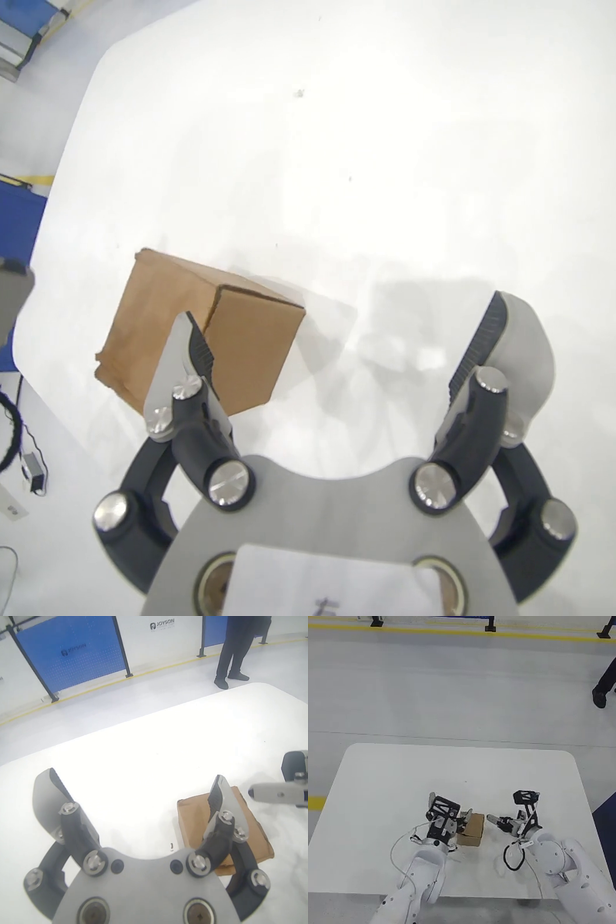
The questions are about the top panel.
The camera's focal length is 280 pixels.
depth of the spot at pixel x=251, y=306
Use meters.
Approx. 0.154 meters.

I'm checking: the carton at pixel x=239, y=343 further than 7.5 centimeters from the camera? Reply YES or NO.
YES.

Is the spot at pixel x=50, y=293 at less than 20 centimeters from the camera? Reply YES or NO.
NO.

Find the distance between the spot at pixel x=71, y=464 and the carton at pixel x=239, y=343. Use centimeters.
Approx. 222.4 centimeters.

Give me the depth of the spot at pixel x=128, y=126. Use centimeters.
Approx. 39.4 centimeters.

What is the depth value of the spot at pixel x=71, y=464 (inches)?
Approx. 65.8 inches.

